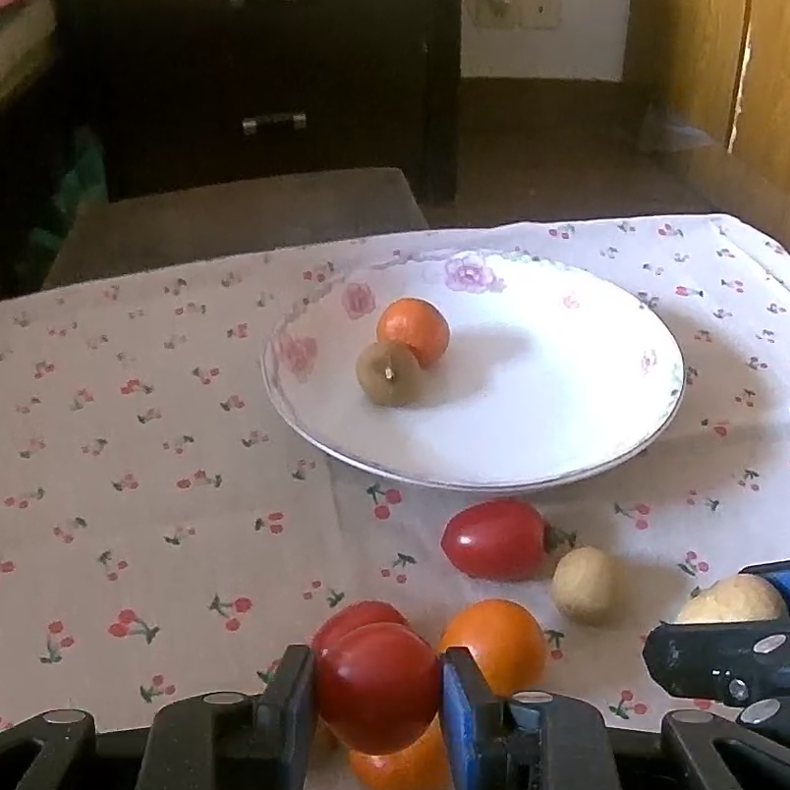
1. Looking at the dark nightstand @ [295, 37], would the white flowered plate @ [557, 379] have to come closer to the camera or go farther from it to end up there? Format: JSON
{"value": "farther"}
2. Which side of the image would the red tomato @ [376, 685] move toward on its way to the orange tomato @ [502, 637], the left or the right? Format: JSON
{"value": "right"}
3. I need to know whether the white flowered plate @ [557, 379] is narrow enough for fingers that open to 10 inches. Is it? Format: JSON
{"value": true}
